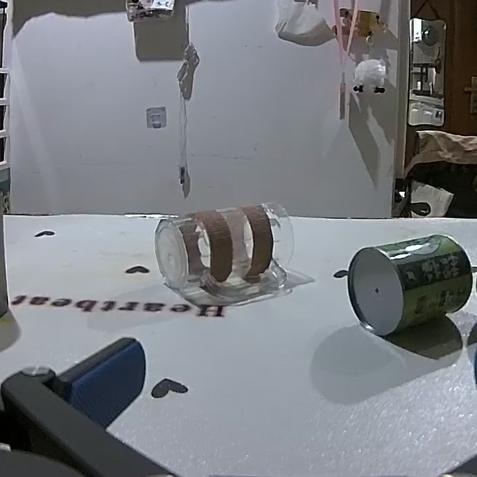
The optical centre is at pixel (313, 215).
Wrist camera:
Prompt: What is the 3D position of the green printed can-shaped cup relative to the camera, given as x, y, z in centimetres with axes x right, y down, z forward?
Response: (7.3, 5.2, 38.3)

